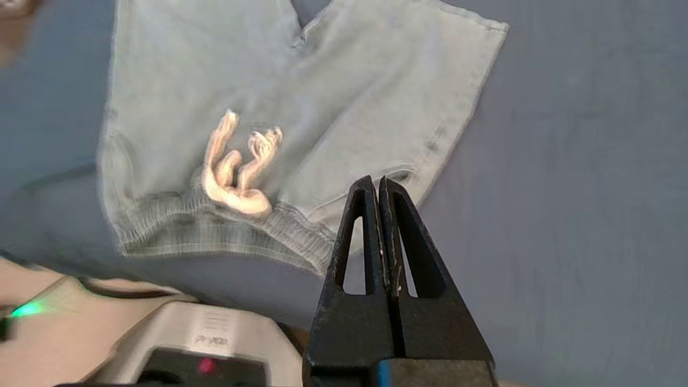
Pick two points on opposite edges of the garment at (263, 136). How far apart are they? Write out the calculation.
Real size: about 51.0 cm
Endpoints: (102, 136), (458, 136)
Size in pixels = 458 - 102 = 356 px
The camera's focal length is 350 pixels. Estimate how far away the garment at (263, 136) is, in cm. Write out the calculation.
Distance = focal length * real size / size in pixels = 350 * 51.0 / 356 = 50.1 cm
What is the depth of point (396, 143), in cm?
44.9
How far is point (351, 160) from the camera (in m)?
0.448
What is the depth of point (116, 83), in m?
0.537
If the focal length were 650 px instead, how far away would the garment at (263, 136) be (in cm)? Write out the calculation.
Distance = focal length * real size / size in pixels = 650 * 51.0 / 356 = 93.1 cm
